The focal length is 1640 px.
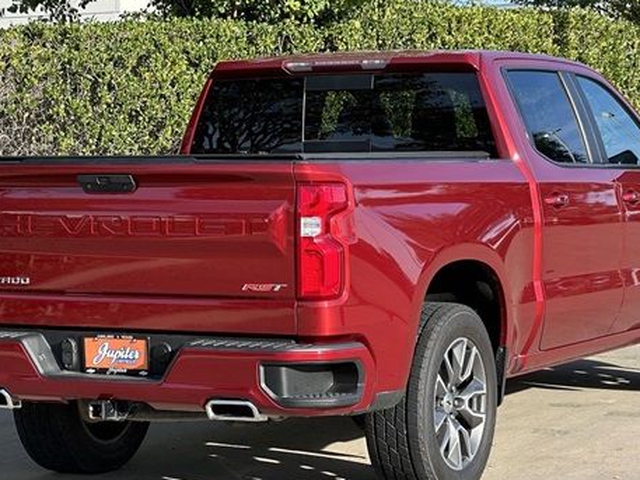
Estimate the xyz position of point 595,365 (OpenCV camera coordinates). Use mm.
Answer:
(1841, 841, 10942)

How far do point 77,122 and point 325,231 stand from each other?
18.5ft

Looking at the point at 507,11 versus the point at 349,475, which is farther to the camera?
the point at 507,11

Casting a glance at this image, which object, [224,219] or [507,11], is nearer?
[224,219]

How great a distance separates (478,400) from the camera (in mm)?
7270

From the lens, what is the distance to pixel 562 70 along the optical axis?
28.4ft

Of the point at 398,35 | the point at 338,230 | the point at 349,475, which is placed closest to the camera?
the point at 338,230

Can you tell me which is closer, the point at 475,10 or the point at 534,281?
the point at 534,281

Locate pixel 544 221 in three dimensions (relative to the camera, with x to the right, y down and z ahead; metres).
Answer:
(1.07, -0.09, 7.83)

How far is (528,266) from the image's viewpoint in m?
7.67

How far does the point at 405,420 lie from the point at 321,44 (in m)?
7.63

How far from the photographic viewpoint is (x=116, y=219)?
6.59m

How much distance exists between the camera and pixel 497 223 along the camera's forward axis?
7.37m

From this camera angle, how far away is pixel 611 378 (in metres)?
10.4

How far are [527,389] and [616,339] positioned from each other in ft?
4.70

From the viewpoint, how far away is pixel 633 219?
875cm

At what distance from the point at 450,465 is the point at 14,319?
195 centimetres

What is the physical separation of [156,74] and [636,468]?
549cm

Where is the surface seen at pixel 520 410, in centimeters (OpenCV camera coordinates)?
(113, 97, 929)

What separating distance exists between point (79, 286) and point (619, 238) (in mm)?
3169

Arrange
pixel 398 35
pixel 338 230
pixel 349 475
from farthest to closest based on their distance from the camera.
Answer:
pixel 398 35 > pixel 349 475 > pixel 338 230

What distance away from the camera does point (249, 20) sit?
14865 mm

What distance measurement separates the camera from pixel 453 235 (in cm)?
698
